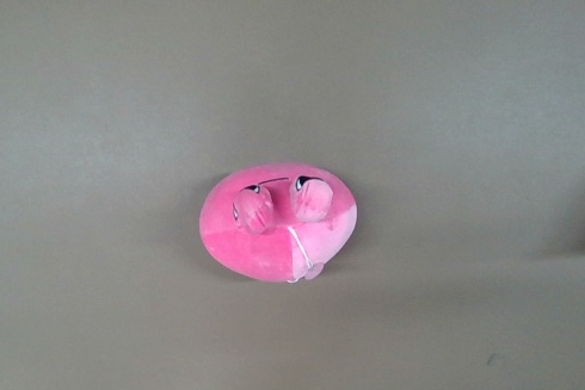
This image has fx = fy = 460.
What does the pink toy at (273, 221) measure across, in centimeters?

My estimate is 18.7 cm.

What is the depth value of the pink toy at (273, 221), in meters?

That's 0.503 m.

